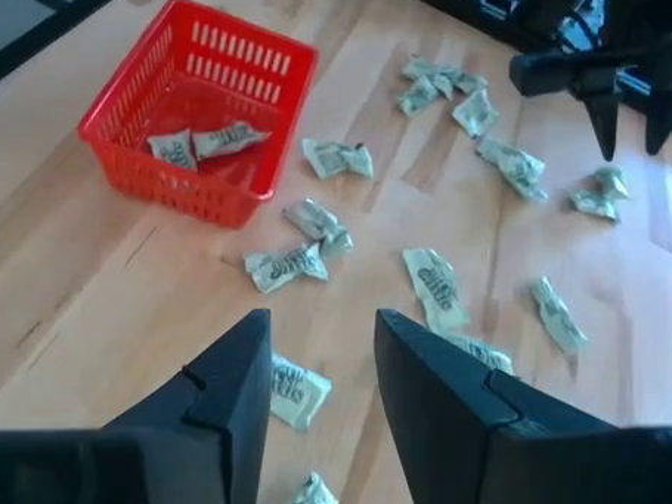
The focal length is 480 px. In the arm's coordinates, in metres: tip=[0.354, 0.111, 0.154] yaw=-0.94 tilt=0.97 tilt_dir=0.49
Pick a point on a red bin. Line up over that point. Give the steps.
Red bin: pixel (121, 108)
Spot straight below the gripper: (241, 468)
Error right in the image ≈ -0.093 m
Error up in the image ≈ 0.195 m
Image right, in the arm's axes = (cos(yaw), sin(yaw)) = (cos(-0.94), sin(-0.94)) = (0.590, -0.808)
Image up, in the arm's axes = (-sin(yaw), cos(yaw)) = (0.808, 0.590)
Move = error right × image right + error up × image up = -0.093 × (0.590, -0.808) + 0.195 × (0.808, 0.590) = (0.103, 0.190) m
Target = tip + move = (0.354, 0.111) + (0.103, 0.190) = (0.457, 0.301) m
Distance to move = √(0.103² + 0.190²) = 0.216 m
Lined up already (within 0.02 m)? 0.216 ≥ 0.02, so no
